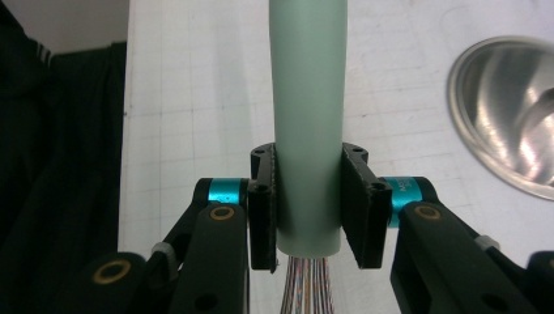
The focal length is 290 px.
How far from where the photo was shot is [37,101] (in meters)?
0.302

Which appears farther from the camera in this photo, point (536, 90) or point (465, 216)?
point (536, 90)

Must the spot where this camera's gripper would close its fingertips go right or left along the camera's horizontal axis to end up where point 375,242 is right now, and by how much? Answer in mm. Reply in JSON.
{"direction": "right", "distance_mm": 17}

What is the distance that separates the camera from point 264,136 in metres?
0.213

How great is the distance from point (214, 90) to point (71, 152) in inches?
8.06

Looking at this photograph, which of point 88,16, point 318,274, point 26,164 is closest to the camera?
point 318,274

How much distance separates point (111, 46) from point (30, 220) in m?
0.241

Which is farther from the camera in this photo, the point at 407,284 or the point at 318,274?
the point at 318,274

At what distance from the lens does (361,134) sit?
0.217m

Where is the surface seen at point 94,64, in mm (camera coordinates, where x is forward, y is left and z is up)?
(384, 248, 125)

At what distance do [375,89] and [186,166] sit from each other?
16.0cm

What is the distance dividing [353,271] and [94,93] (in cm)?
37.5

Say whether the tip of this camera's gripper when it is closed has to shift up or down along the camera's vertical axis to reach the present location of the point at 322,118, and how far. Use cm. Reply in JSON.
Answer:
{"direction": "up", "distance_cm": 1.7}

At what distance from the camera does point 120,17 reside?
104.7cm

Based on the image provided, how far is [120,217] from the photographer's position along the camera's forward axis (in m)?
0.189

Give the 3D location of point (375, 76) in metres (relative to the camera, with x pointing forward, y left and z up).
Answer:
(0.235, -0.082, 0.066)

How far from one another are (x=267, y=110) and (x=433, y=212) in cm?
16.8

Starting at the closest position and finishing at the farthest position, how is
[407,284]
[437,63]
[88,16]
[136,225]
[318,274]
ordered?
1. [407,284]
2. [318,274]
3. [136,225]
4. [437,63]
5. [88,16]

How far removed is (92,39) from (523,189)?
1.251 m

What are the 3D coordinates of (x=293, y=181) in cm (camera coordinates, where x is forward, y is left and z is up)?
(8.4, -0.5, -0.7)

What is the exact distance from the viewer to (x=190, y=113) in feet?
0.712

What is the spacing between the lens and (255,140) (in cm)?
21.1

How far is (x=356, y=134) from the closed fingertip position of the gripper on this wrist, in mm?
119

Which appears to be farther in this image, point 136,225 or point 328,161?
point 136,225

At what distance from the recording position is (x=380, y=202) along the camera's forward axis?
0.069 metres

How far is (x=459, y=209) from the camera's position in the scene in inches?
7.84

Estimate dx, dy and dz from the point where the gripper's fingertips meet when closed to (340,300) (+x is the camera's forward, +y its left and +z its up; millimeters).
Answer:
(65, -31, -83)
